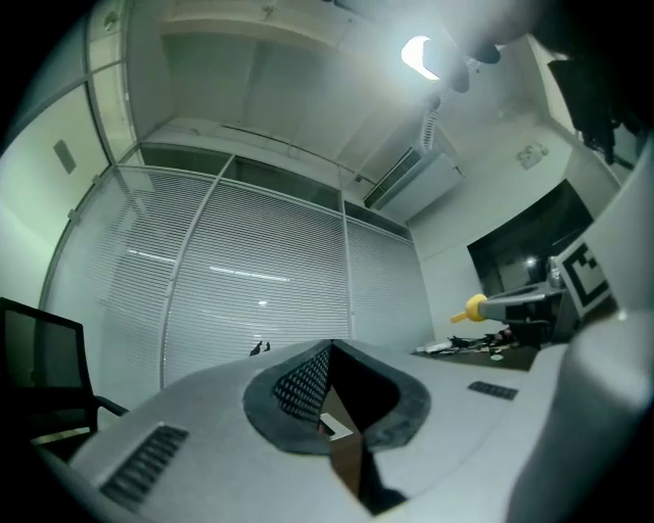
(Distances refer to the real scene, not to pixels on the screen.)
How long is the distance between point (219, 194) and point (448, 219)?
8.712ft

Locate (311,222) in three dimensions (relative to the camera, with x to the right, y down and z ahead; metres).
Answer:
(-0.177, -0.380, 1.422)

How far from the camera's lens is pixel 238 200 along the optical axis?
3.736ft

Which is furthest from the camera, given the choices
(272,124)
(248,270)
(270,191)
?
(272,124)

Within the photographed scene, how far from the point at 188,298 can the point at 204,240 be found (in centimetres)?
41.2

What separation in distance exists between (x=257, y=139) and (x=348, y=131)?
119.7 centimetres

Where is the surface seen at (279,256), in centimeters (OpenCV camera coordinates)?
(-38.3, -4.1, 113.9)

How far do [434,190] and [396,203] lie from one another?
53.5 centimetres

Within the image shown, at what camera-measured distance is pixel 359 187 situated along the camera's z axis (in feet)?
6.92

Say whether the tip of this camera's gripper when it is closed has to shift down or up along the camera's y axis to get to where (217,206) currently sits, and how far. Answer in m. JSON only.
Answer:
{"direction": "up", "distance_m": 0.494}

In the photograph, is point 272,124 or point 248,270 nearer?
point 248,270

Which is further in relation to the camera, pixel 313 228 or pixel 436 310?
pixel 436 310

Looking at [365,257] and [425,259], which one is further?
[425,259]

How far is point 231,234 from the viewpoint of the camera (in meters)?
1.01

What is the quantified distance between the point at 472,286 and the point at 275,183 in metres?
2.42

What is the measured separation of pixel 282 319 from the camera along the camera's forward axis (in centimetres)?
97.7

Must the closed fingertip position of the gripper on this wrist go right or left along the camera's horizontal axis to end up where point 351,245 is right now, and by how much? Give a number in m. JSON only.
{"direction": "right", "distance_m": 0.207}

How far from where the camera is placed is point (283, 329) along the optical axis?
955 millimetres

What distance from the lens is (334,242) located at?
146.8 centimetres

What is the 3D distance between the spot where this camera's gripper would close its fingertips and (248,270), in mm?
1047

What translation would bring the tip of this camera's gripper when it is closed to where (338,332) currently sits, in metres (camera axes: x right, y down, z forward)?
(0.061, 0.494, 1.028)

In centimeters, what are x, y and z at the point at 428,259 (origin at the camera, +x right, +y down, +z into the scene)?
(139.3, -3.4, 196.4)

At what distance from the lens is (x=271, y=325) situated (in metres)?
0.93

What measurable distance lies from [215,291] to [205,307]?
116mm

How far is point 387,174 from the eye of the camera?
166.9 cm

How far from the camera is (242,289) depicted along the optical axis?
924 mm

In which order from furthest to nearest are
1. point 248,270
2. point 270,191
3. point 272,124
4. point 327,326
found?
point 272,124
point 270,191
point 327,326
point 248,270
